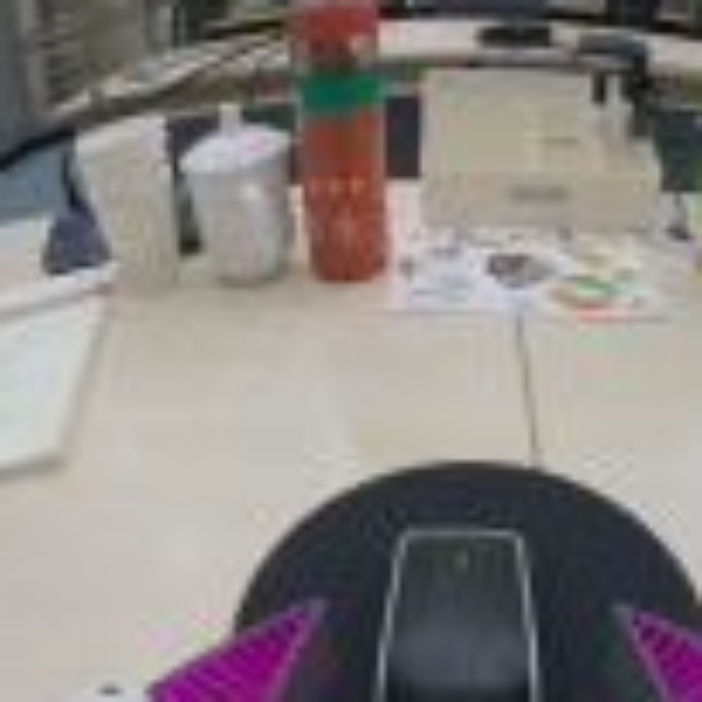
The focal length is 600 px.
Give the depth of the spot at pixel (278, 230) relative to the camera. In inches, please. 18.7 in
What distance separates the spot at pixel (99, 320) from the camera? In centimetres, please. 47.2 cm
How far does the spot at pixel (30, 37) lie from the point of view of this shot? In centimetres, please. 416.5 cm
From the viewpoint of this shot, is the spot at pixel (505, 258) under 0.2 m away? no
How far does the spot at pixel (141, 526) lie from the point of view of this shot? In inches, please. 12.1 in
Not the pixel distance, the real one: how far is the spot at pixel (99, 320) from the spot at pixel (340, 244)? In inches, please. 8.2 in
